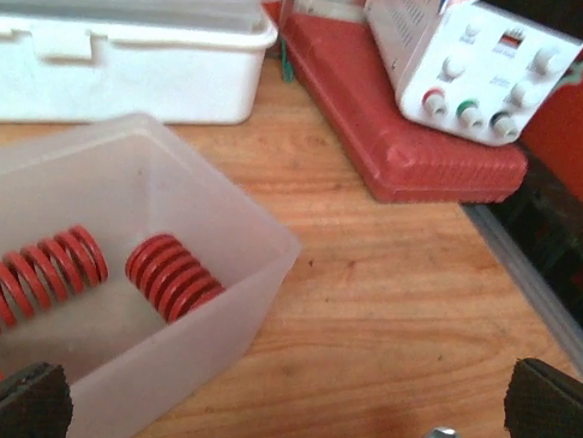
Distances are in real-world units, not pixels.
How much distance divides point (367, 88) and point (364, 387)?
22.0 centimetres

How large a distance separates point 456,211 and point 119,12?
254 millimetres

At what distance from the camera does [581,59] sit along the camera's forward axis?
0.35m

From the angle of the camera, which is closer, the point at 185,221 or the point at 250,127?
the point at 185,221

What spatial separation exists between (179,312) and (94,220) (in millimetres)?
71

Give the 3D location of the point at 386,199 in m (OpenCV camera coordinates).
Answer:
(0.064, -0.013, 0.313)

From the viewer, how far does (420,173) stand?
0.30 metres

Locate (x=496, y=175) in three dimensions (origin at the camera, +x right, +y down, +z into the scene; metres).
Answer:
(0.142, -0.030, 0.326)

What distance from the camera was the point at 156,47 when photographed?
0.29 metres

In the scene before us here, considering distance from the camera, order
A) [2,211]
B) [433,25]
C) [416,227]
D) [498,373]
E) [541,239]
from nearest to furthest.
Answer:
[2,211], [498,373], [433,25], [416,227], [541,239]

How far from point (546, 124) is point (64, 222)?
1.169 feet

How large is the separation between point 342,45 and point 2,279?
1.048 ft

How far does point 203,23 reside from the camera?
29.1 centimetres

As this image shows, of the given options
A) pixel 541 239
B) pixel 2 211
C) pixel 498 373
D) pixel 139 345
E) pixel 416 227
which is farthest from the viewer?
pixel 541 239

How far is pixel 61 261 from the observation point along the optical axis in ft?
0.65

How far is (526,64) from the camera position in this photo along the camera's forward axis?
0.937ft

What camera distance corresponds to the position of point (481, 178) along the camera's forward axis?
1.059 ft

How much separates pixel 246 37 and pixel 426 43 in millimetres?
113

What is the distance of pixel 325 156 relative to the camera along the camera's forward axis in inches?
13.68

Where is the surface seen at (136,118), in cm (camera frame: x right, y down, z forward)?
(-7.2, -4.7, 21.6)

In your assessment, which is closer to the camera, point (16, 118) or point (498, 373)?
point (498, 373)

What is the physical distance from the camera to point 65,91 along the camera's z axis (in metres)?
0.29

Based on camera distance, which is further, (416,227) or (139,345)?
(416,227)
